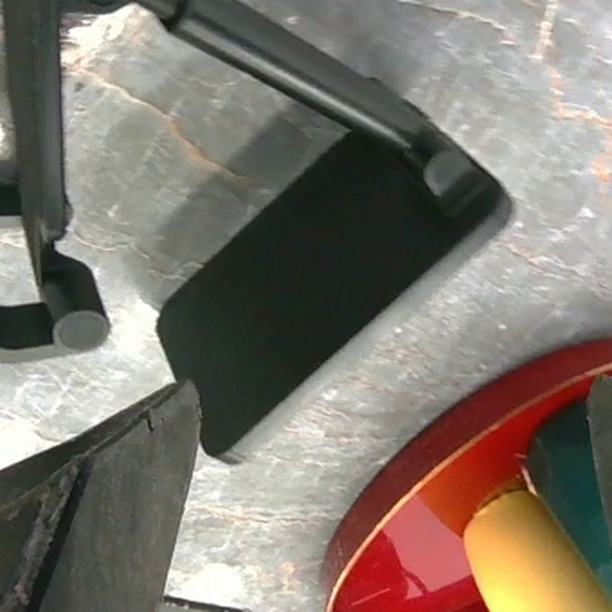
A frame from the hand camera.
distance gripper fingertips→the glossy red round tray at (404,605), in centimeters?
40.9cm
